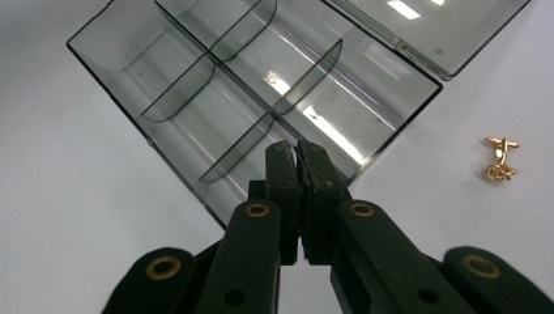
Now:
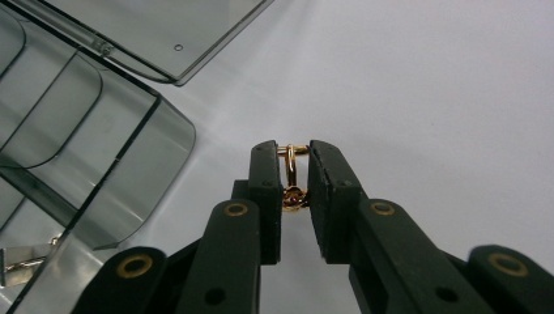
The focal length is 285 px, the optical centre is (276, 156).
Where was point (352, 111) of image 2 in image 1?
[542, 124]
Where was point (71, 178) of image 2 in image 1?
[300, 130]
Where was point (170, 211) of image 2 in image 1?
[378, 170]
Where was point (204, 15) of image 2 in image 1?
[421, 23]
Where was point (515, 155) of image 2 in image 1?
out of view
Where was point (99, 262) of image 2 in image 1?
hidden
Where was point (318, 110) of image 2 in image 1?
[511, 118]
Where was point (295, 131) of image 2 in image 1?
[489, 130]
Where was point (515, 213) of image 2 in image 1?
out of view
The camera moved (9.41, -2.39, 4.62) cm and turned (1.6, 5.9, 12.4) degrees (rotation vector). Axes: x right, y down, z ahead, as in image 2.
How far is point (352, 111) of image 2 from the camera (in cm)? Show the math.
Same point in image 1: (542, 124)
Lens distortion: small
Without the rotation = (542, 124) rotated by (-1.6, -5.9, -12.4) degrees = (480, 86)
Disparity in x = 480 - 352 = 128 px
Pixels from centre = 480 - 276 = 204 px
Depth = (focal length × move right - pixels from centre × move ahead) / disparity = (285 × 9.41 - 204 × 4.62) / 128 = (2681.85 - 942.48) / 128 = 1739.37 / 128 = 13.6 cm
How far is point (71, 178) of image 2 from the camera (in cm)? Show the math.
Same point in image 1: (300, 130)
Lens distortion: small
Without the rotation = (300, 130) rotated by (-1.6, -5.9, -12.4) degrees = (266, 137)
Disparity in x = 266 - 71 = 195 px
Pixels from centre = 266 - 276 = -10 px
Depth = (focal length × move right - pixels from centre × move ahead) / disparity = (285 × 9.41 - (-10) × 4.62) / 195 = (2681.85 - (-46.2)) / 195 = 2728.05 / 195 = 14.0 cm
